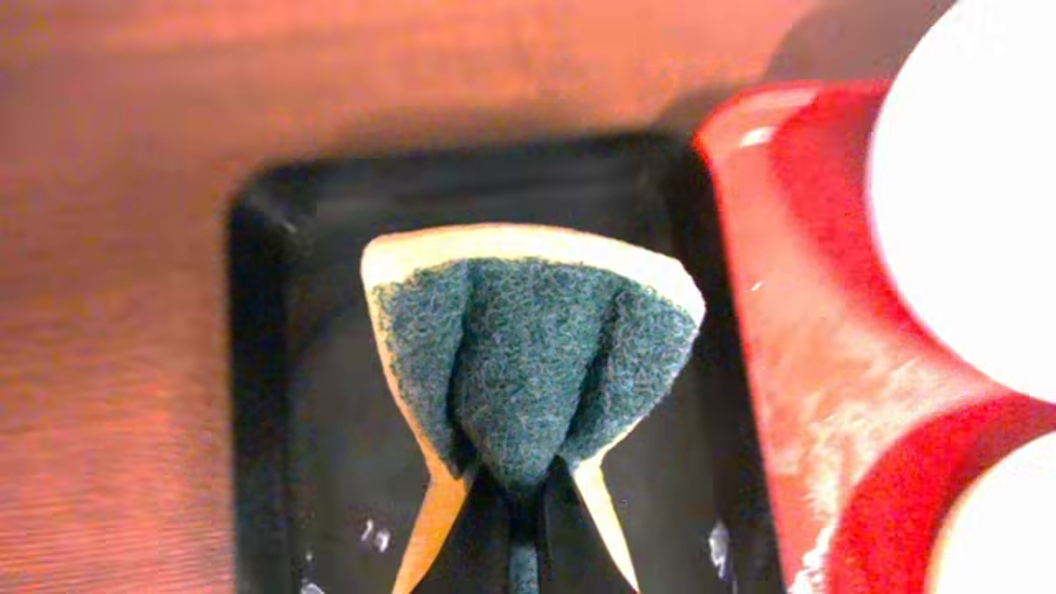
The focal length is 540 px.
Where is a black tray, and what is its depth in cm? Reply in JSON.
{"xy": [332, 477], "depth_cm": 22.1}
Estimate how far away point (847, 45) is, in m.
0.271
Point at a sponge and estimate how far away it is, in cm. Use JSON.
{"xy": [537, 319], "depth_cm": 7.5}
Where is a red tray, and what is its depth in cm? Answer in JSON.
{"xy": [885, 421], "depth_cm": 23.5}
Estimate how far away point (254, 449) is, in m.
0.196
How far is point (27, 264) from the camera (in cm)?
23.8
